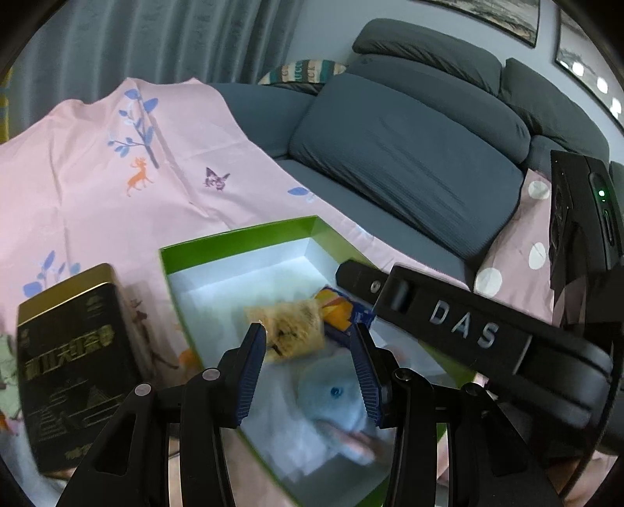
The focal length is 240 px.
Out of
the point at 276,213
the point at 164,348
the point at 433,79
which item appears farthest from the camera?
the point at 433,79

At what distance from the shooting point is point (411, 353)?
0.789 ft

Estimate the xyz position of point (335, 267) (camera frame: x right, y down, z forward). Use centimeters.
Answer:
(3.3, 0.1, 30.6)

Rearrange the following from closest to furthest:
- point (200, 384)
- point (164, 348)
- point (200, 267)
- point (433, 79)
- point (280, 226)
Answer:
point (200, 384) < point (164, 348) < point (200, 267) < point (280, 226) < point (433, 79)

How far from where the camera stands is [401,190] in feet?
1.746

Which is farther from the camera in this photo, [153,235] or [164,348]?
[153,235]

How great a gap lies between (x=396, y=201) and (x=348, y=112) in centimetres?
29.8

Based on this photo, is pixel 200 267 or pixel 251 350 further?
pixel 200 267

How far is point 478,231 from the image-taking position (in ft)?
1.544

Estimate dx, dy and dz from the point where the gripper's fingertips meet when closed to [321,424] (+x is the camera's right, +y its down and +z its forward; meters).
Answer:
(0.009, 0.080, 0.017)

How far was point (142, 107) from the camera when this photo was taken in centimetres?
32.7

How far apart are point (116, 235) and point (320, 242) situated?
313 mm

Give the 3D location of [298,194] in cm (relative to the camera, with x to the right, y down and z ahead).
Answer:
(-2.1, -14.8, 47.8)

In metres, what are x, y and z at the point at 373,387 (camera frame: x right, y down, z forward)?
(0.022, 0.041, 0.072)

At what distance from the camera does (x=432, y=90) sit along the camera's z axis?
52.0cm

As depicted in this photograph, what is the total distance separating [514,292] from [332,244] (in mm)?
472

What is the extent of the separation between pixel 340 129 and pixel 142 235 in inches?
21.82

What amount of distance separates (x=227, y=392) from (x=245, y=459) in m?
0.142

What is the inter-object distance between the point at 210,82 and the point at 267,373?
3.756ft

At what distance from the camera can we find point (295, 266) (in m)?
0.330

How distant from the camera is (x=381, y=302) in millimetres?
70

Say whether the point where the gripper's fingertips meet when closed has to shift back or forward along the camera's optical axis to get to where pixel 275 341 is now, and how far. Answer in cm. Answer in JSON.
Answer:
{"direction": "forward", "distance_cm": 6.7}

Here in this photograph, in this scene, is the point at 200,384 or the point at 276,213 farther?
the point at 276,213

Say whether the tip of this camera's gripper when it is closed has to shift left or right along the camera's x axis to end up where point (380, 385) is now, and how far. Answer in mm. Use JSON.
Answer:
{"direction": "right", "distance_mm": 24}

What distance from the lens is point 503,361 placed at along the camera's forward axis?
0.127ft

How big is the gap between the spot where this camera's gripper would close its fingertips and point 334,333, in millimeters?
116

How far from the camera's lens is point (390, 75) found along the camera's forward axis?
0.568m
